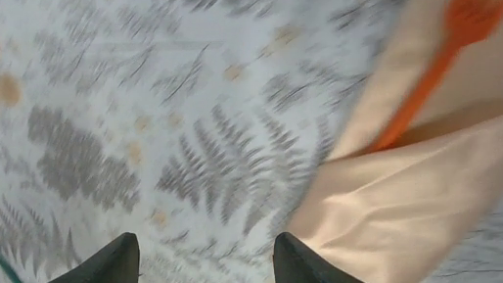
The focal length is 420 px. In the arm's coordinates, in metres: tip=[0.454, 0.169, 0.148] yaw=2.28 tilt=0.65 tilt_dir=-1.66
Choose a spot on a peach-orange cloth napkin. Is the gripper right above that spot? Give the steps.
Peach-orange cloth napkin: pixel (394, 203)
Where the gripper would land: (314, 132)
Error right in the image ≈ 0.053 m
Error up in the image ≈ -0.027 m
Image right, in the arm's axes = (cos(yaw), sin(yaw)) = (cos(2.28), sin(2.28)) = (-0.651, 0.759)
Image up, in the arm's axes = (-sin(yaw), cos(yaw)) = (-0.759, -0.651)
Move = error right · image right + error up · image up = 0.053 · (-0.651, 0.759) + (-0.027) · (-0.759, -0.651) = (-0.014, 0.058) m
New position = tip + move = (0.454, 0.169) + (-0.014, 0.058) = (0.440, 0.227) m
Length of the move = √((-0.014)² + 0.058²) = 0.060 m
Lined up (within 0.02 m)? 0.060 ≥ 0.02, so no
